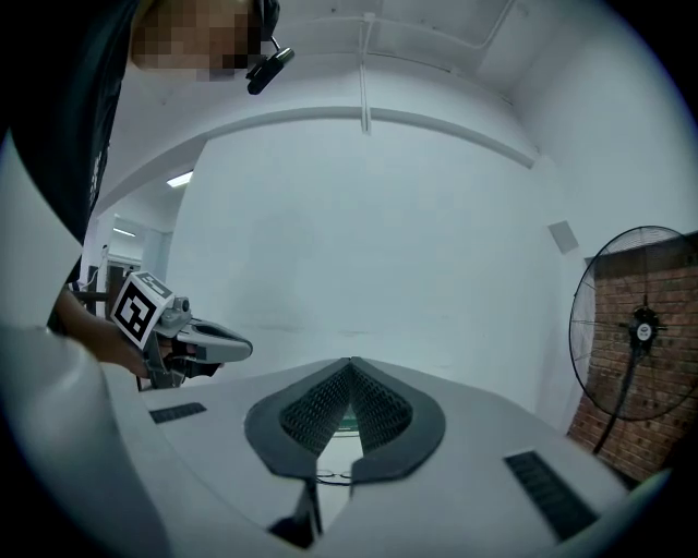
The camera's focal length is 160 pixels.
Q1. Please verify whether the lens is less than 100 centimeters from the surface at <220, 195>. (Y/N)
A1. Y.

